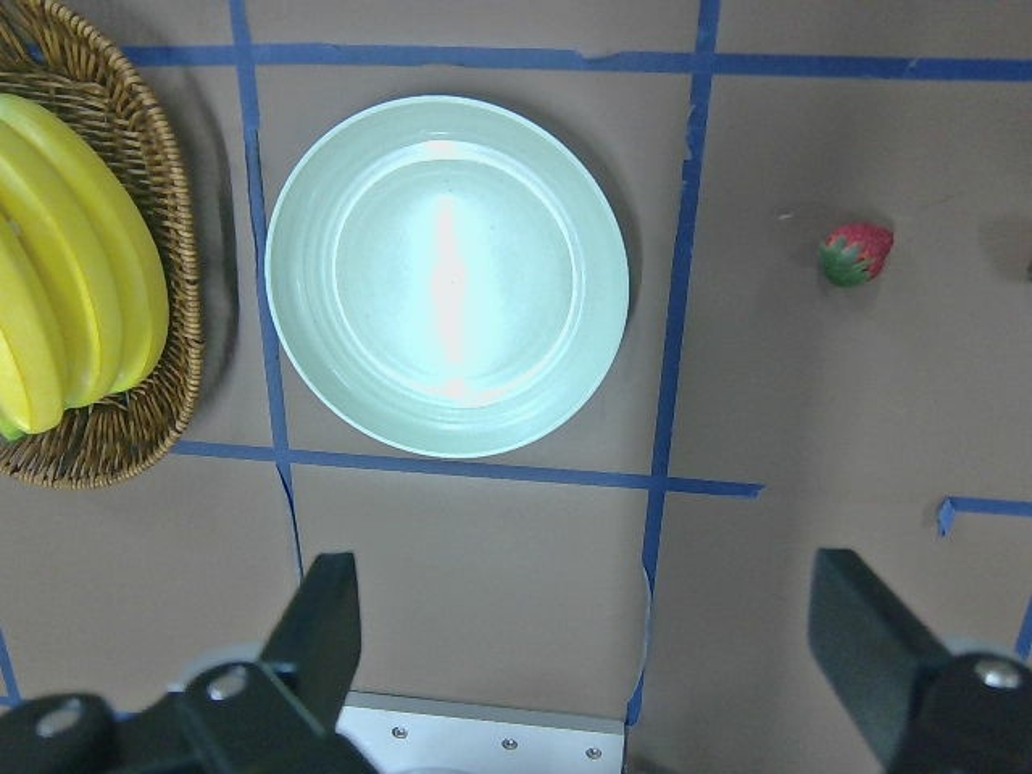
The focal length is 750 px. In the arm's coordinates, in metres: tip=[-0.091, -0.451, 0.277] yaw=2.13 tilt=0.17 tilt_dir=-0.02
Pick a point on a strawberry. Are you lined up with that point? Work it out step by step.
Strawberry: pixel (855, 253)
Spot straight below the gripper: (604, 292)
Gap right in the picture ~ 0.123 m
Gap up in the picture ~ 0.022 m
Picture right, in the arm's axes = (cos(yaw), sin(yaw)) = (cos(2.13), sin(2.13)) = (-0.531, 0.848)
Picture up, in the arm's axes = (-sin(yaw), cos(yaw)) = (-0.848, -0.531)
Move = gap right * picture right + gap up * picture up = 0.123 * (-0.531, 0.848) + 0.022 * (-0.848, -0.531) = (-0.084, 0.093) m
Target = tip + move = (-0.091, -0.451) + (-0.084, 0.093) = (-0.175, -0.358) m
Distance to move = sqrt((-0.084)**2 + 0.093**2) = 0.125 m
Lined up (within 0.02 m)? 0.125 >= 0.02, so no
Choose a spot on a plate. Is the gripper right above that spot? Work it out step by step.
Plate: pixel (445, 258)
Spot straight below the gripper: (604, 292)
Gap right in the picture ~ -0.088 m
Gap up in the picture ~ 0.016 m
Picture right, in the arm's axes = (cos(yaw), sin(yaw)) = (cos(2.13), sin(2.13)) = (-0.531, 0.848)
Picture up, in the arm's axes = (-sin(yaw), cos(yaw)) = (-0.848, -0.531)
Move = gap right * picture right + gap up * picture up = -0.088 * (-0.531, 0.848) + 0.016 * (-0.848, -0.531) = (0.033, -0.083) m
Target = tip + move = (-0.091, -0.451) + (0.033, -0.083) = (-0.058, -0.534) m
Distance to move = sqrt(0.033**2 + (-0.083)**2) = 0.089 m
Lined up (within 0.02 m)? 0.089 >= 0.02, so no
